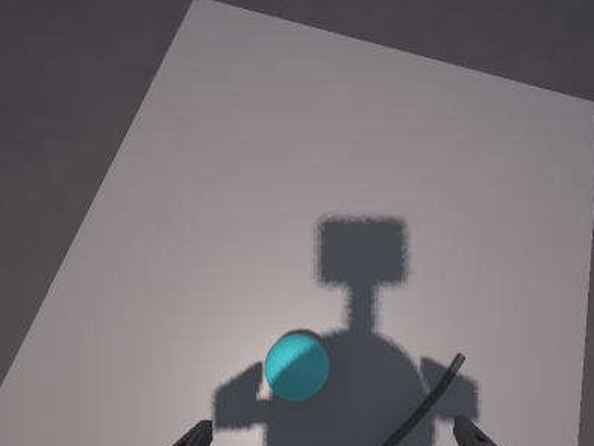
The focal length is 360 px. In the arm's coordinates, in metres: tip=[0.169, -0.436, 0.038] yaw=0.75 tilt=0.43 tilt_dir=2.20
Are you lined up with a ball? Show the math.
Ball: at (296, 366)
Going straight down, the gripper lands at: (329, 395)
Offset right in the image ≈ -0.021 m
Offset up in the image ≈ 0.021 m
Image right, in the arm's axes = (cos(yaw), sin(yaw)) = (cos(0.75), sin(0.75)) = (0.732, 0.682)
Image up, in the arm's axes = (-sin(yaw), cos(yaw)) = (-0.682, 0.732)
Move = offset right · image right + offset up · image up = -0.021 · (0.732, 0.682) + 0.021 · (-0.682, 0.732) = (-0.030, 0.001) m
Target = tip + move = (0.169, -0.436) + (-0.030, 0.001) = (0.139, -0.435) m
Distance to move = √((-0.030)² + 0.001²) = 0.030 m
Lined up (within 0.02 m)? 0.030 ≥ 0.02, so no
